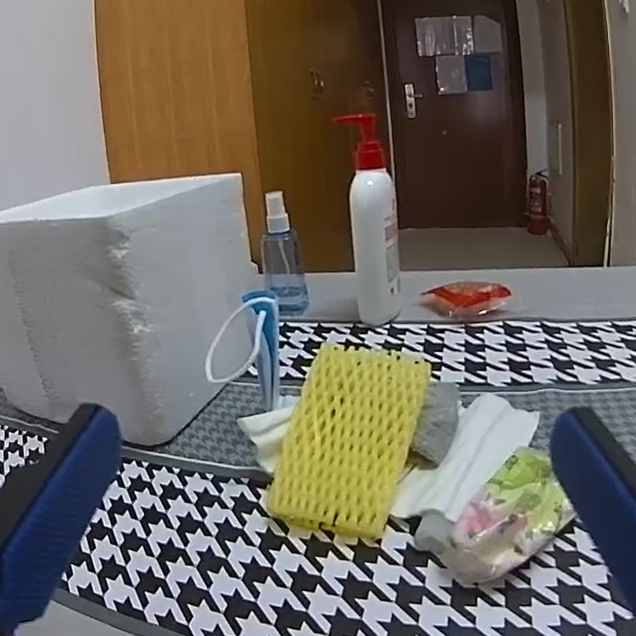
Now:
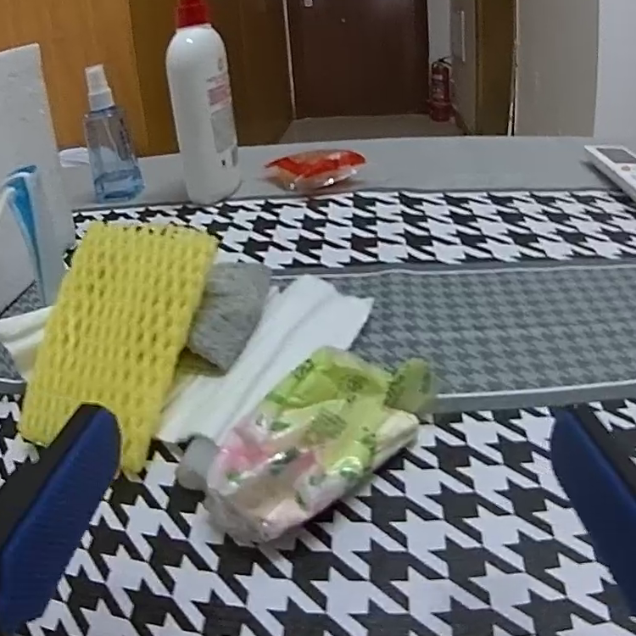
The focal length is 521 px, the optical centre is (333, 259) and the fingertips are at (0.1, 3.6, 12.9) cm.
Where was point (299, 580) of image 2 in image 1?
[511, 607]
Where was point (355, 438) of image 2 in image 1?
[549, 509]
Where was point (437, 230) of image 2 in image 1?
[575, 355]
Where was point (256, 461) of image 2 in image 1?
[487, 525]
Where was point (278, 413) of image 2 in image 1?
[499, 492]
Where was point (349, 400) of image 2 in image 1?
[543, 483]
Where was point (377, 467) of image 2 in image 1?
[559, 530]
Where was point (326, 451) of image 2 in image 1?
[529, 518]
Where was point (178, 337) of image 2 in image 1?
[407, 438]
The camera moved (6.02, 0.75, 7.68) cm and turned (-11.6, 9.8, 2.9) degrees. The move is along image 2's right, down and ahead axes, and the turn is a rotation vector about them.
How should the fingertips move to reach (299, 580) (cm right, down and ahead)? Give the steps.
In image 1: (511, 607)
Lens distortion: too large to triangulate
Estimated depth ≈ 13.9 cm
Right of the camera ≈ -1.1 cm
Down from the camera ≈ 9.9 cm
From the fingertips = (right, down, depth) − fingertips = (-1.1, 9.9, 13.9) − (0.1, 3.6, 12.9) = (-1.2, 6.3, 1.0) cm
Between the fingers? no
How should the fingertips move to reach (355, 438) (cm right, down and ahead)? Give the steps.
In image 1: (549, 509)
Lens distortion: too large to triangulate
Estimated depth ≈ 16.6 cm
Right of the camera ≈ 0.7 cm
Down from the camera ≈ 6.0 cm
From the fingertips = (right, down, depth) − fingertips = (0.7, 6.0, 16.6) − (0.1, 3.6, 12.9) = (0.6, 2.4, 3.7) cm
Between the fingers? no
